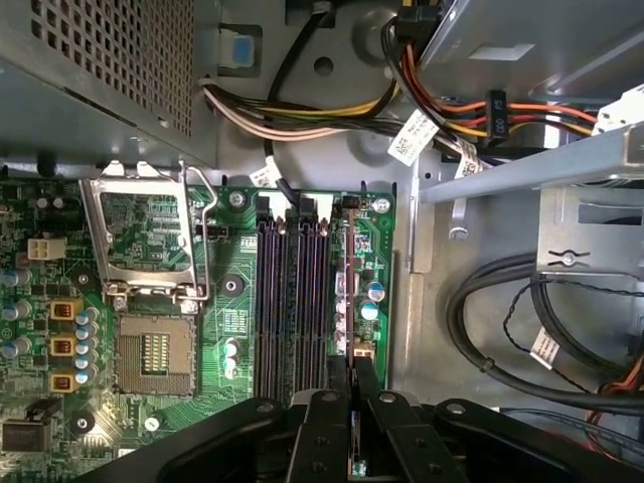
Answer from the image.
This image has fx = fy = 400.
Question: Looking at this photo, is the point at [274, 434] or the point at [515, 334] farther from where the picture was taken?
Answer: The point at [515, 334]

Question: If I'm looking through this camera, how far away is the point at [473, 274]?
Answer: 213mm

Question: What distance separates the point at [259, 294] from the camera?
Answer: 196mm

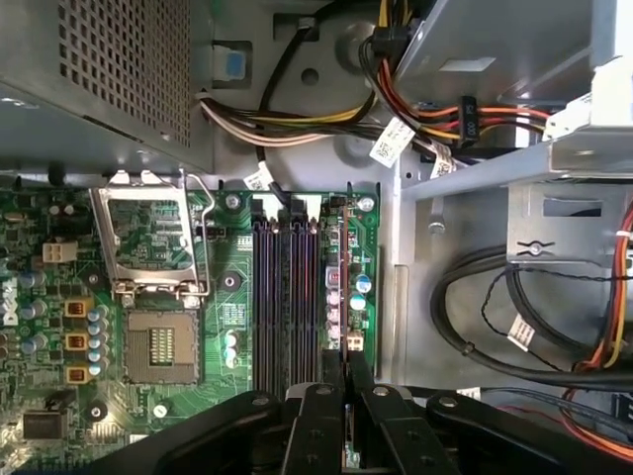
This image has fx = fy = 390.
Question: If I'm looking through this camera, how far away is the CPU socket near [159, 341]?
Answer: 215mm

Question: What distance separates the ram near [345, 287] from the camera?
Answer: 208mm

